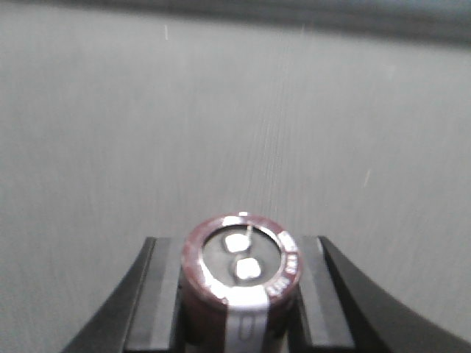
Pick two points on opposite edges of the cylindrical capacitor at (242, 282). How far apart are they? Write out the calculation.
Physical size ≈ 2.8 cm
Opposite edges: (181, 282), (297, 282)
Apparent size = 297 − 181 = 116 px
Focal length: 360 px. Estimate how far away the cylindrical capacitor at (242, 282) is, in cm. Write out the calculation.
Depth = focal length × physical size / apparent size = 360 × 2.8 / 116 = 8.7 cm
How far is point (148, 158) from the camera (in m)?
0.238
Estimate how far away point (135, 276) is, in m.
0.093
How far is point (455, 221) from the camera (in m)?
0.222
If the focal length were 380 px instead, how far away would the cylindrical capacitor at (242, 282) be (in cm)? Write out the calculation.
Depth = focal length × physical size / apparent size = 380 × 2.8 / 116 = 9.2 cm
